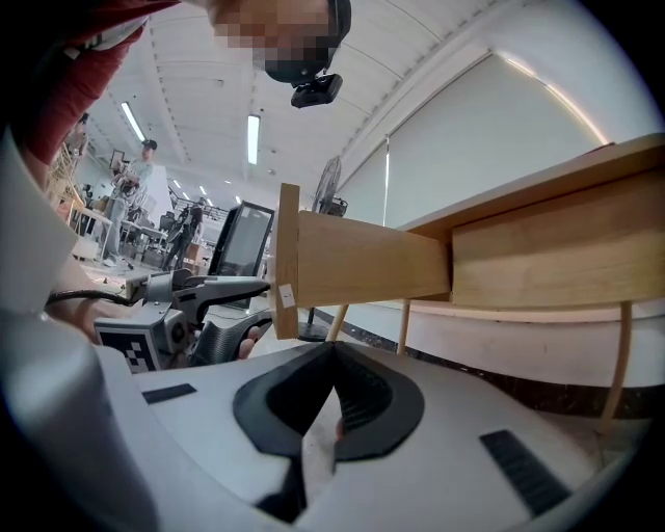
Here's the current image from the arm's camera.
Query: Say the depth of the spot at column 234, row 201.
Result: From where the picture was taken, the spot at column 234, row 201 is about 4.2 meters away.
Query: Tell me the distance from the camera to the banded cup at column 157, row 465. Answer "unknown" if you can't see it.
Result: unknown
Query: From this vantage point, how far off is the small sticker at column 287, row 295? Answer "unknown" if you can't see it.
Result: From the viewpoint of this photo, the small sticker at column 287, row 295 is 0.1 meters away.
